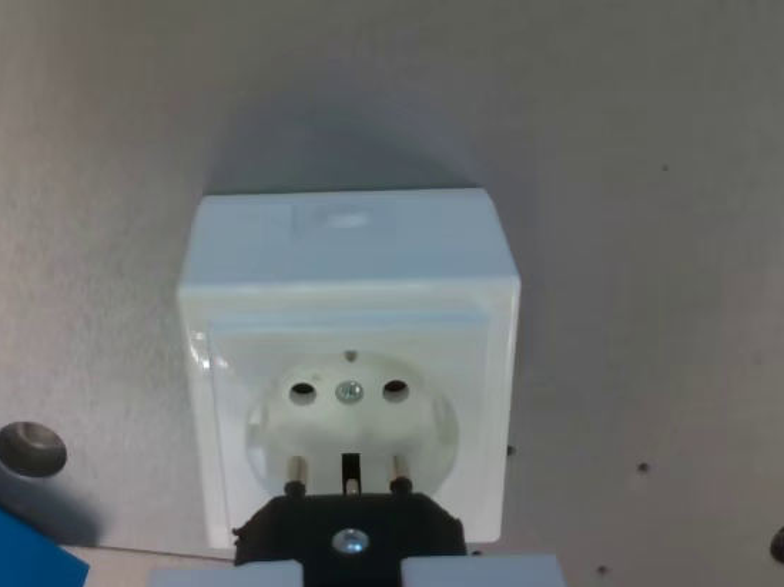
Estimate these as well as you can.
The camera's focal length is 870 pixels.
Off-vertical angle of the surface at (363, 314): 76°
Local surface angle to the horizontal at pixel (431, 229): 85°
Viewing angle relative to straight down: 27°
